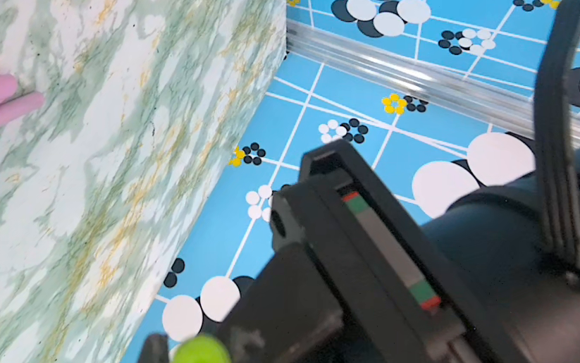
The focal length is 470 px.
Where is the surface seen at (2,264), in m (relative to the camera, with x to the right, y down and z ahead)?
(-0.203, 0.057, 0.316)

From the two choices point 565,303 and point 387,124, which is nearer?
point 565,303

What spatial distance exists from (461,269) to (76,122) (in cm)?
28.8

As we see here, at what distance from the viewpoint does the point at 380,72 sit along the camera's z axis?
2.722ft

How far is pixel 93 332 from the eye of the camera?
1.661 feet

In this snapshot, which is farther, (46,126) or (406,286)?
(46,126)

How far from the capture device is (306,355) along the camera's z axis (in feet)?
0.369

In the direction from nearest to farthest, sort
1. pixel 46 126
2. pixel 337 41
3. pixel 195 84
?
pixel 46 126, pixel 195 84, pixel 337 41

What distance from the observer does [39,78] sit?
0.896 feet

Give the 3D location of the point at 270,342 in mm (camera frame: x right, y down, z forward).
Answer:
(-5, 31, 110)

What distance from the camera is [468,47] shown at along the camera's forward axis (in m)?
0.751

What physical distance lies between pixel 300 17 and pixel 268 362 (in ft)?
2.560

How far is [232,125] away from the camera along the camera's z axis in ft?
2.262

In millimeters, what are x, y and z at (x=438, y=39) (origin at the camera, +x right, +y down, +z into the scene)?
(218, -209, 759)

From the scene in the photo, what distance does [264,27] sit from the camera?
65.0cm

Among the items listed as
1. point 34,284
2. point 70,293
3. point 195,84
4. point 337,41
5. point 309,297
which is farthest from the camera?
point 337,41

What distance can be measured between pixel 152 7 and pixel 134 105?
0.277 ft

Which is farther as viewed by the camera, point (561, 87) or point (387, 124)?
point (387, 124)

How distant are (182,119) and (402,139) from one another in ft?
1.338

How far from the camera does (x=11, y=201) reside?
297mm

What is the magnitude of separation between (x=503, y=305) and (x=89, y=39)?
0.284 metres

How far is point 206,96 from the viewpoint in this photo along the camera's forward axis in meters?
0.547

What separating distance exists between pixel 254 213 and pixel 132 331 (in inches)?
9.33
